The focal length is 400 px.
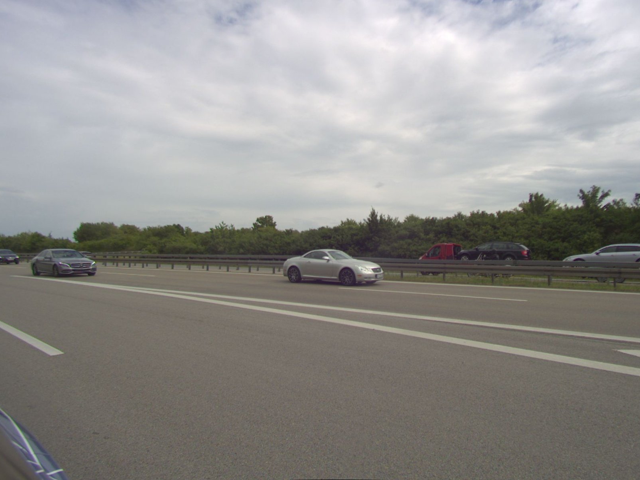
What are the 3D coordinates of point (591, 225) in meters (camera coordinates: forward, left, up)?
(30.30, -21.29, 1.15)

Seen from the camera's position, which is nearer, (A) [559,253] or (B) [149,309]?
(B) [149,309]

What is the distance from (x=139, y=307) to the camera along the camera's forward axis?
33.1ft

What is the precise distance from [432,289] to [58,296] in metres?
12.2

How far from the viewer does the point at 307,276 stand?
1631cm

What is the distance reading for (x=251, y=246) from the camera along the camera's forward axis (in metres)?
52.9

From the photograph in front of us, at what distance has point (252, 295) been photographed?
12.4 m

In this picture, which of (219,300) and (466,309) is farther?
(219,300)

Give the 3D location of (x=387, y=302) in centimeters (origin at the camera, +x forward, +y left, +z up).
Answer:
(1015, -174, -156)

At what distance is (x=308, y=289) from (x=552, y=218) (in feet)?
91.0

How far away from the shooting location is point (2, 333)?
7.22 meters

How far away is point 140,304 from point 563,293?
40.3 feet

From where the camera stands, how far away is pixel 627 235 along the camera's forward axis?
2859 cm

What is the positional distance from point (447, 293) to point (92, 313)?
9.69m

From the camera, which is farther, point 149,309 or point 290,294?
point 290,294

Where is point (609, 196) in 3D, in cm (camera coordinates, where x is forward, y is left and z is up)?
(3111, -2339, 345)

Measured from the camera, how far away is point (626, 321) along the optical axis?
702 centimetres

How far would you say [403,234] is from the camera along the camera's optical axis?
1534 inches

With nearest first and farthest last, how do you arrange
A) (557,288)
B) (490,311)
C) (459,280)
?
1. (490,311)
2. (557,288)
3. (459,280)

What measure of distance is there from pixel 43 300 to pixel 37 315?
10.5 ft

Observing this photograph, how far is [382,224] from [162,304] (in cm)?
3257

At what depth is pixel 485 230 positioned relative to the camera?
3525 cm

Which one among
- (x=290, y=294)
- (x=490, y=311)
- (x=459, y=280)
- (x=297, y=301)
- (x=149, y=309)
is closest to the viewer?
(x=490, y=311)
